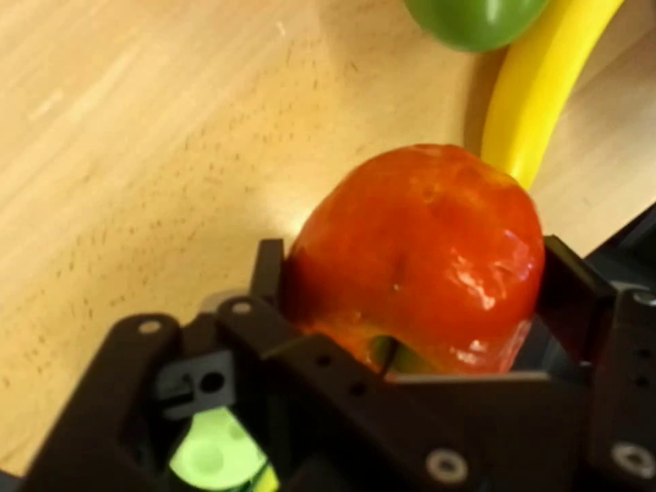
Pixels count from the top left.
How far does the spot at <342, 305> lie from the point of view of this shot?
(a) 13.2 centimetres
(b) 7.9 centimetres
a
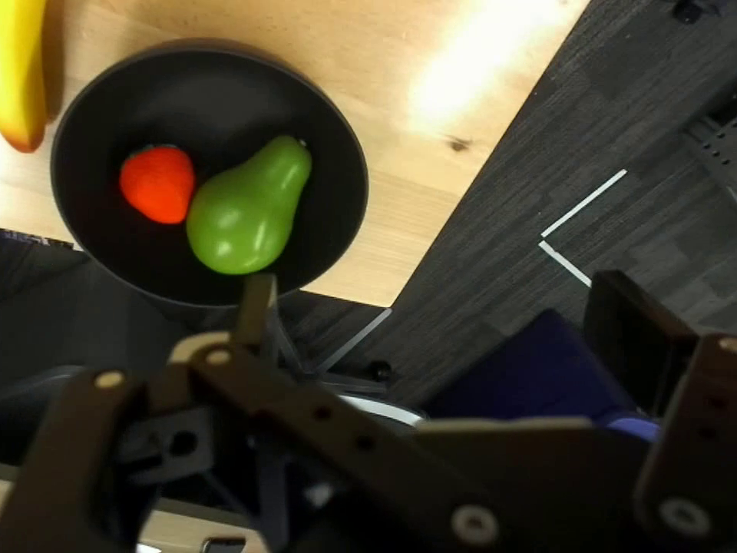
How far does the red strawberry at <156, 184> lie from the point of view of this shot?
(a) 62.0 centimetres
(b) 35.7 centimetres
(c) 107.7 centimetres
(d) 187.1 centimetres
b
